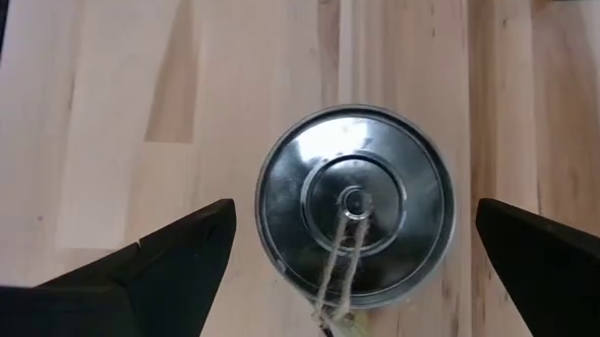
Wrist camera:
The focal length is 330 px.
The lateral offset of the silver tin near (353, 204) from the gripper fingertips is 0.1 inches to the left.
